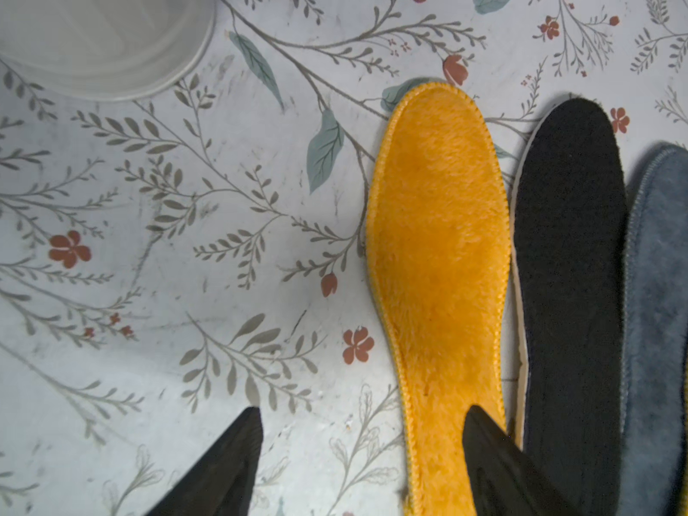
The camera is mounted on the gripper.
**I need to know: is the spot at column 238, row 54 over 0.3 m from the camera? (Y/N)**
N.

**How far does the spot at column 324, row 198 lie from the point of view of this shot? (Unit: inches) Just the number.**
5.7

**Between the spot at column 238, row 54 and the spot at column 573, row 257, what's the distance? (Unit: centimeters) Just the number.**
20.4

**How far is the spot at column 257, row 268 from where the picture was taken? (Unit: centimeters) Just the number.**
13.7

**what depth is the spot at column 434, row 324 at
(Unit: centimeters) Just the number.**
14.1

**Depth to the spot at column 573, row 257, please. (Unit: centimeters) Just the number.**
15.8

